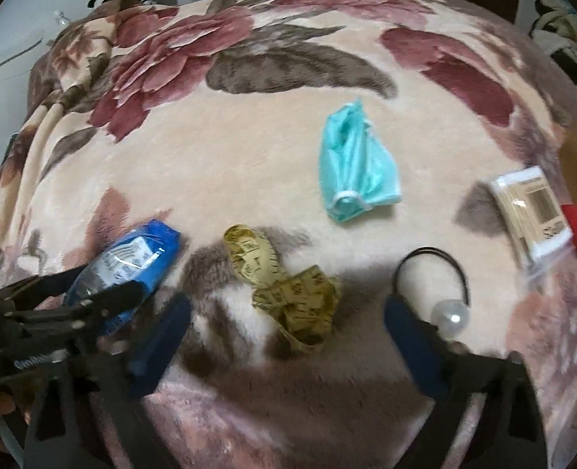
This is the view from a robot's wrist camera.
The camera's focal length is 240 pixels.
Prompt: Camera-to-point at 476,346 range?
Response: Roughly 10.9 cm

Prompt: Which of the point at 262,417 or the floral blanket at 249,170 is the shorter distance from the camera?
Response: The point at 262,417

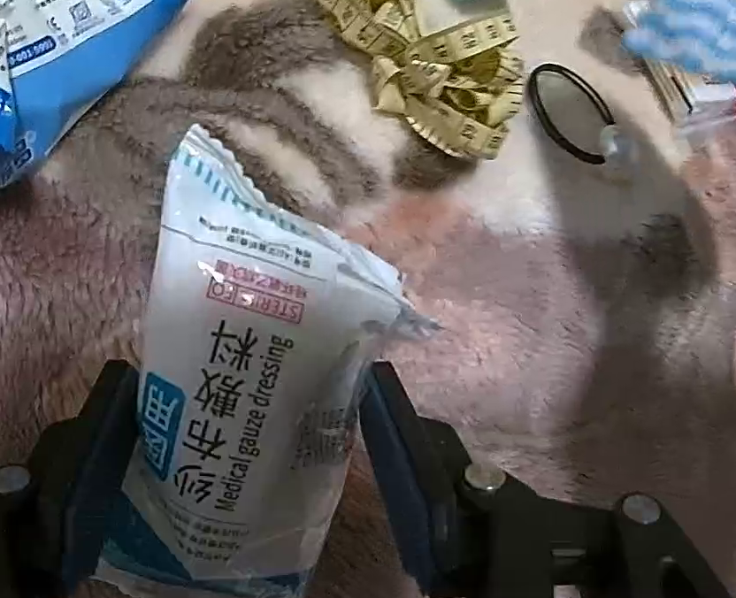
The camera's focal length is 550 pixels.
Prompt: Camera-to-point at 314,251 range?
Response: Roughly 9.5 cm

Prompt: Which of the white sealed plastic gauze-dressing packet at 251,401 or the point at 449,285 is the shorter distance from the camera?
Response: The white sealed plastic gauze-dressing packet at 251,401

